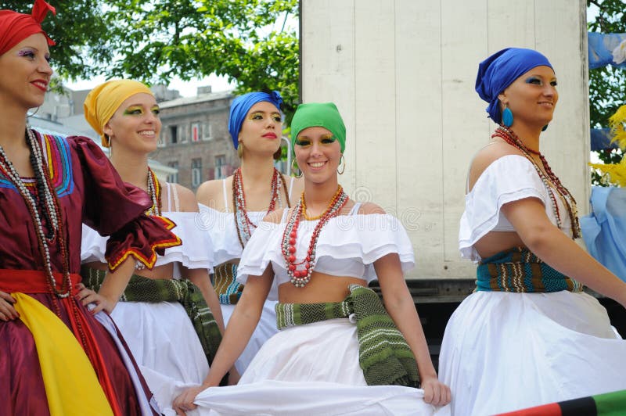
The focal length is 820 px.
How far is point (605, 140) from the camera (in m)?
6.012
